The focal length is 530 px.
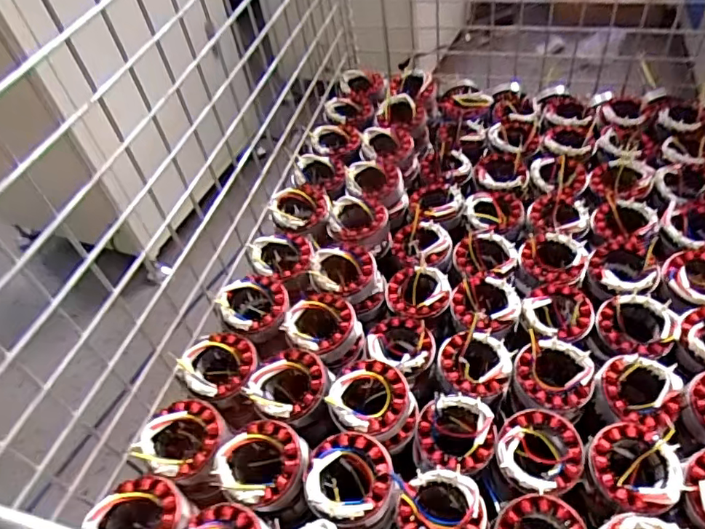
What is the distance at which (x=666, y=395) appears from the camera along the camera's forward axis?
0.576 meters

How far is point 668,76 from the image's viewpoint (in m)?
0.926

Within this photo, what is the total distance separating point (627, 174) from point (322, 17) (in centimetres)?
59.0

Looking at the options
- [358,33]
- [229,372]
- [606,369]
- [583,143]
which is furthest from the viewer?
[358,33]

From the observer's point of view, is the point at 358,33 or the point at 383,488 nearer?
the point at 383,488

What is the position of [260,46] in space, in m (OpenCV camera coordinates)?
(-0.123, -0.295, 0.724)

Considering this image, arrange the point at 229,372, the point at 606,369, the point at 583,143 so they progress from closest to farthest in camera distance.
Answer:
the point at 606,369 → the point at 229,372 → the point at 583,143

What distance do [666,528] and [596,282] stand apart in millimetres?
299

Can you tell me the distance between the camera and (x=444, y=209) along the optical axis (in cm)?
80.2

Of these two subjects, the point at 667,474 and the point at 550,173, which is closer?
the point at 667,474

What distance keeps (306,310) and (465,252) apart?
0.812 ft

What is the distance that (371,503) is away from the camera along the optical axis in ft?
1.636

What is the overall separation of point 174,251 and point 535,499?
473 millimetres

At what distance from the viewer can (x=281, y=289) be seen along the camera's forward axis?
0.690 meters

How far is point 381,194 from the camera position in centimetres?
80.0

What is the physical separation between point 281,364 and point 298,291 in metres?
0.142

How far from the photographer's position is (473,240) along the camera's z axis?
0.767 m

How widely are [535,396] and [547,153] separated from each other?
0.441 m

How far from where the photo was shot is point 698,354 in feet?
1.955

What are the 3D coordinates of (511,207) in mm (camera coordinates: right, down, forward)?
(241, -86, 800)

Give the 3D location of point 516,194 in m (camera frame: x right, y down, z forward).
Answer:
(0.266, -0.113, 0.853)

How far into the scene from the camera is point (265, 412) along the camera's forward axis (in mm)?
578

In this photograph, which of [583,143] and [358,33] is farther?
[358,33]
